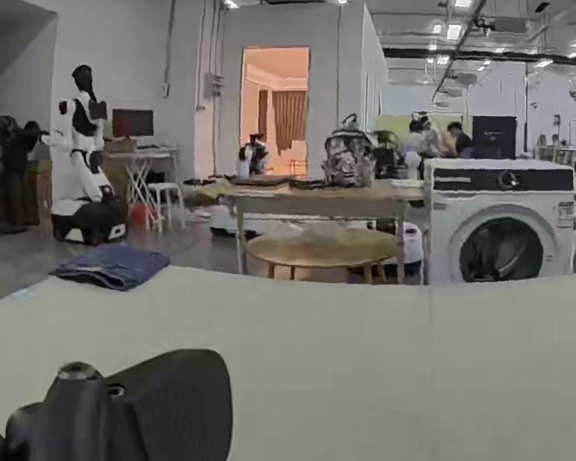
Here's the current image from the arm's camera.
Operator: Which is more close to camera, the surface at (508,77) or the surface at (74,168)?
Robot: the surface at (74,168)
Operator: How far apart are the surface at (508,77) and the surface at (299,249) in real space, point to point?
Robot: 26.1 feet
Operator: What distance separates the surface at (233,40) from the surface at (74,168)?
Robot: 13.3 feet
Operator: Tell me the distance from the camera to the surface at (233,40).
Robot: 22.1 feet
